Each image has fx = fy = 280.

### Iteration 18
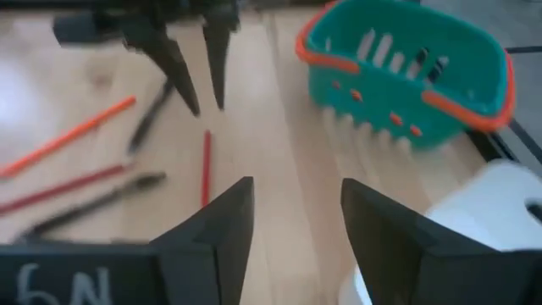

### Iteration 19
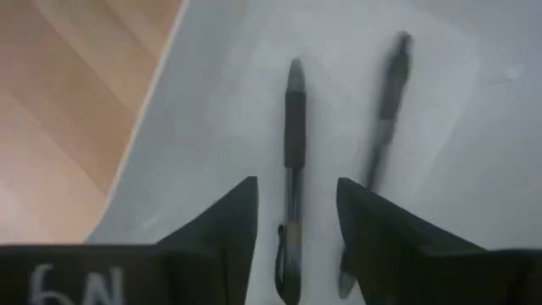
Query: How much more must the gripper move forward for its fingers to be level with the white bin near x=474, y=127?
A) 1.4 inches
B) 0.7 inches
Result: A
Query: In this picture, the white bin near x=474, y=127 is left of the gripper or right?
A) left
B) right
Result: B
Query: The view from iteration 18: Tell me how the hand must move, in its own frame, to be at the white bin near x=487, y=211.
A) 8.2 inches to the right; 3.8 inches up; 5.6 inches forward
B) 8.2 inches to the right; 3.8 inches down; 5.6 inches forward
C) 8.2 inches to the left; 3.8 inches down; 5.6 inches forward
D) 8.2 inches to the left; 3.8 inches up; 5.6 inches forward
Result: B
